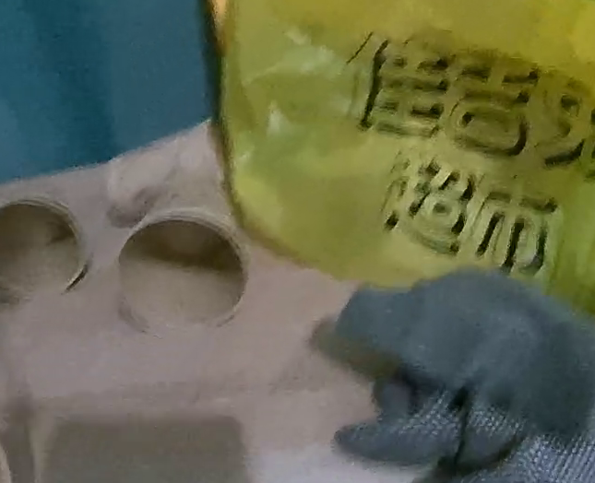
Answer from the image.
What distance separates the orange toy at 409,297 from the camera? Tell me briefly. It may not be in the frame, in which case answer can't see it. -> can't see it
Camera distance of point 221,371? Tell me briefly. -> About 278 mm from the camera.
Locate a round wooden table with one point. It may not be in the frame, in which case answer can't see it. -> can't see it
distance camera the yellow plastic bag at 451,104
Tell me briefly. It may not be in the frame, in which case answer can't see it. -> Estimated at 312 mm.
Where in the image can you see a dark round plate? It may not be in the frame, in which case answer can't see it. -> can't see it
